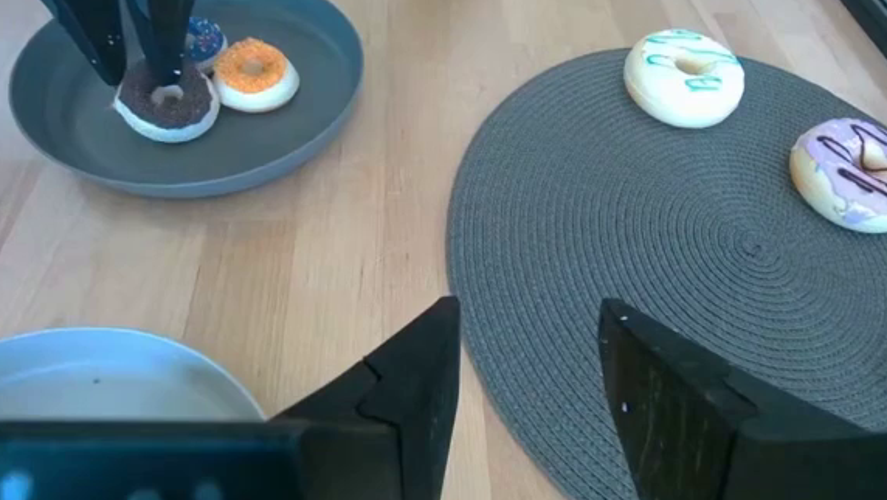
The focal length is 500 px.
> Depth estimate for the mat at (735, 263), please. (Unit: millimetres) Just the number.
296
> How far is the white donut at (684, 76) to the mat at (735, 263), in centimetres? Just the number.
13.4
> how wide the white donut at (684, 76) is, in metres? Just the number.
0.083
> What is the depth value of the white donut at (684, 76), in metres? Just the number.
0.341
